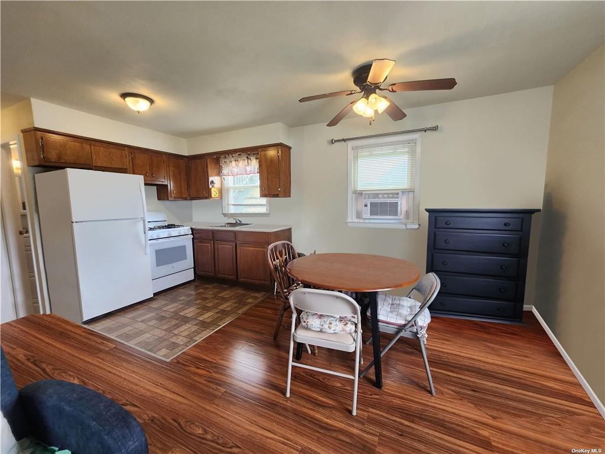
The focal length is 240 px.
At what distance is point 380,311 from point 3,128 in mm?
4537

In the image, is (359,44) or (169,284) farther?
(169,284)

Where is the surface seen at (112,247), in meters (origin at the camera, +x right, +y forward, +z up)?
(-2.19, 2.75, -0.23)

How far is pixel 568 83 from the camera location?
85.0 inches

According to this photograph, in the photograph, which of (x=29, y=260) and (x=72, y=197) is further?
(x=29, y=260)

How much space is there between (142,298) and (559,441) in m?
3.87

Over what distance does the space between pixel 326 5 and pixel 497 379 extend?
8.88 ft

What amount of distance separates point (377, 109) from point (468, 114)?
153cm

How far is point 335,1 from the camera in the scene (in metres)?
1.35

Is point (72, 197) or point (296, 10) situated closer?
point (296, 10)

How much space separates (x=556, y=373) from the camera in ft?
5.77

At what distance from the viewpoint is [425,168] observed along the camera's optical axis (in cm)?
296

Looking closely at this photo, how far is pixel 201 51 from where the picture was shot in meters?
1.77

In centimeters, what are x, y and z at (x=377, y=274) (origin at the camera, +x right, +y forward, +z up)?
(54, 174, -35)

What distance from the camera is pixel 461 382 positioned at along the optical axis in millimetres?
1694

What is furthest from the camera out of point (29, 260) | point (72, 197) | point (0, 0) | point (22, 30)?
point (29, 260)

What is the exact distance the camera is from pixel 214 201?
439 cm

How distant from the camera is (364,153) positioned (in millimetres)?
3266

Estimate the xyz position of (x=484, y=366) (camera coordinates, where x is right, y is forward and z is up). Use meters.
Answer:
(1.41, 1.85, -1.08)

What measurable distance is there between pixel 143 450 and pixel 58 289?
2949 millimetres

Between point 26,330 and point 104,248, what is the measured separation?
917mm

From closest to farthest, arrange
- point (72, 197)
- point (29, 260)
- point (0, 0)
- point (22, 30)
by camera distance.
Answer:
point (0, 0)
point (22, 30)
point (72, 197)
point (29, 260)

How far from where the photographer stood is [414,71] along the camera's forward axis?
2.09 meters
